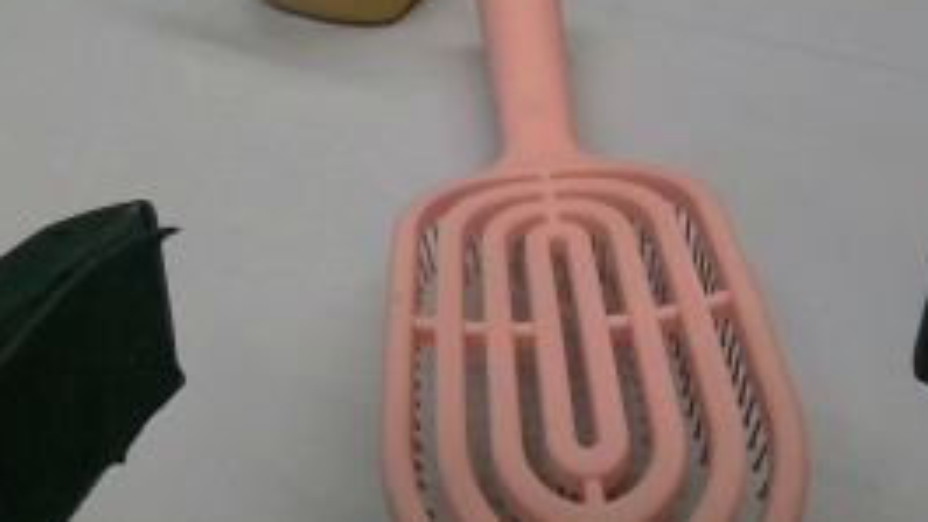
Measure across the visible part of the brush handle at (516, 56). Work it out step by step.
Physical size ≈ 2.3 cm
Edge pixels: (488, 60), (565, 50)
Size in the image = √((565 - 488)² + (60 - 50)²) = 78 px
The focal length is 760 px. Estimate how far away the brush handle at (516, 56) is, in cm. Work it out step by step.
Depth = focal length · physical size / size in the image = 760 · 2.3 / 78 = 22.4 cm
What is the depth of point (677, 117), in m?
0.248
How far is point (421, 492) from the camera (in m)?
0.128
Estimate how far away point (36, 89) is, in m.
0.281
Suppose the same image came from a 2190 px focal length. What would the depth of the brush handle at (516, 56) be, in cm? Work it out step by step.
Depth = focal length · physical size / size in the image = 2190 · 2.3 / 78 = 64.6 cm
